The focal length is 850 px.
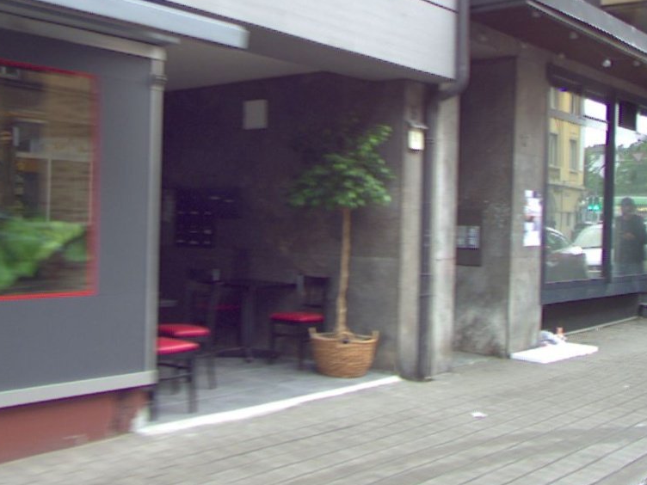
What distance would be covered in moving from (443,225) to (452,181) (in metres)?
1.60

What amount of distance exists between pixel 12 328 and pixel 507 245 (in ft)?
20.9

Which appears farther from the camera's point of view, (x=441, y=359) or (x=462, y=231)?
(x=462, y=231)

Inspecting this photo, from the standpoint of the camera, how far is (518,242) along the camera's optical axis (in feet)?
32.0

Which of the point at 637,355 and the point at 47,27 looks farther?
the point at 637,355

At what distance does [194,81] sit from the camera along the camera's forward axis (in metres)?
9.47

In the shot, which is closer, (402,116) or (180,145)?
(402,116)

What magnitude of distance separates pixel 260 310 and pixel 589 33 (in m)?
4.49

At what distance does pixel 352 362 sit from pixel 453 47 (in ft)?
9.48

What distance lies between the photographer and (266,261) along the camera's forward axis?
9.06m

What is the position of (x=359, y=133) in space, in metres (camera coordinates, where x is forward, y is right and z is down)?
(7.85, 0.30, -0.95)

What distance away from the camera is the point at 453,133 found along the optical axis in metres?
9.88

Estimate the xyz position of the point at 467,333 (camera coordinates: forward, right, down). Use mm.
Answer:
(10040, 1563, 974)

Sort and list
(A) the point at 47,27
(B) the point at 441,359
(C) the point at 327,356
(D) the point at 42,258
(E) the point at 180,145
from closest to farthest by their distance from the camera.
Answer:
(A) the point at 47,27
(D) the point at 42,258
(C) the point at 327,356
(B) the point at 441,359
(E) the point at 180,145

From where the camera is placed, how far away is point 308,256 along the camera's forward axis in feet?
28.7

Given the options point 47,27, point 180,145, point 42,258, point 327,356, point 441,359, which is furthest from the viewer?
point 180,145

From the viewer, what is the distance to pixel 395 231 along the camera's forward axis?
8112 mm

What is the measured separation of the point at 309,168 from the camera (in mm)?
7831

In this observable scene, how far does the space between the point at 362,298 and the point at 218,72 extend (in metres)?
2.74

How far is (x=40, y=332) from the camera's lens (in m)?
4.71

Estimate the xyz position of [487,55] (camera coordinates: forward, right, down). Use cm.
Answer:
(988, 176, -200)

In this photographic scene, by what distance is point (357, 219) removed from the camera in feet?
27.4

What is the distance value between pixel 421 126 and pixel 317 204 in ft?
3.95
